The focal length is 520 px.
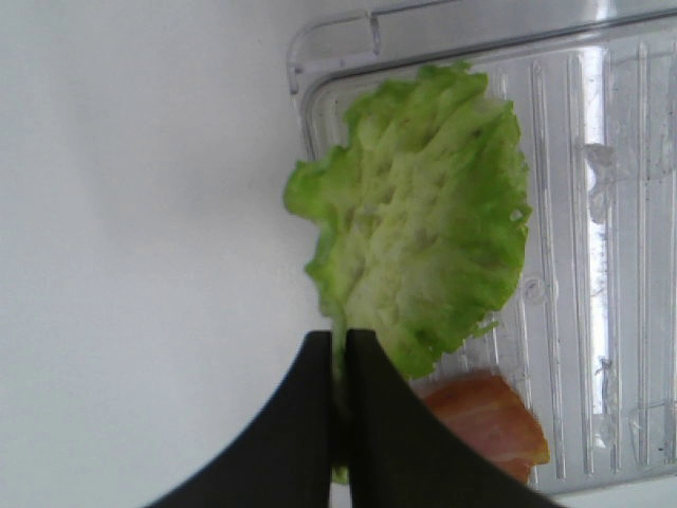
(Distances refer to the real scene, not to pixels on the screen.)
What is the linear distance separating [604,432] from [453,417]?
61mm

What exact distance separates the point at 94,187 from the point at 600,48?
6.40 inches

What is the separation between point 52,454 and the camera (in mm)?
196

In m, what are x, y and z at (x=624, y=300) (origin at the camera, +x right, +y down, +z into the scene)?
(0.102, 0.024, 0.186)

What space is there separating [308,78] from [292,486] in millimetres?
124

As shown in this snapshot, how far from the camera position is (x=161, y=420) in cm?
19.4

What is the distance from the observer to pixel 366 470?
7.3 cm

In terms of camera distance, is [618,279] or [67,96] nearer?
[67,96]

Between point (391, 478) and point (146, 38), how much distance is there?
5.50 inches

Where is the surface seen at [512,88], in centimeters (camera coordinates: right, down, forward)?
(5.5, -4.4, 16.3)

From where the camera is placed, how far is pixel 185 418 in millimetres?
194

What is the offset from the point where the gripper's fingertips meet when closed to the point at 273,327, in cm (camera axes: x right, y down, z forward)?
(-2.2, 0.2, 6.4)

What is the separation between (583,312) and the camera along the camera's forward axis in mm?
187

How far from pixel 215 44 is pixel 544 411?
17.4 centimetres

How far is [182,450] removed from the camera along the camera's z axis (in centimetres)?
19.8

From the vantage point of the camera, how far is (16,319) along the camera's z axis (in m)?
0.179

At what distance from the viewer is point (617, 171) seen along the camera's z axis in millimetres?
172

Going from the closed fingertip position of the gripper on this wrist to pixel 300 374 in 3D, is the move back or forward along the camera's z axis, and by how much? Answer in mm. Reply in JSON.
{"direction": "back", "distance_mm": 26}

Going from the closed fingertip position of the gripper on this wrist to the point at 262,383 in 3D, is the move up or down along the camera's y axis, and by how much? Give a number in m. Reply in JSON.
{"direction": "down", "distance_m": 0.024}

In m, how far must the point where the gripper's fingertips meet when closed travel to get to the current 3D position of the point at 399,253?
0.047

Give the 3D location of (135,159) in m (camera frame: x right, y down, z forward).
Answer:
(-0.063, -0.022, 0.165)

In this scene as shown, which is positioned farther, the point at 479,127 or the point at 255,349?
the point at 255,349

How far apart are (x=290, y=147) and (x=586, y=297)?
0.381ft

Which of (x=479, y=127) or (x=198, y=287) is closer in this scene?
(x=479, y=127)

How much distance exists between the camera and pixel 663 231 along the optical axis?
17.9 cm
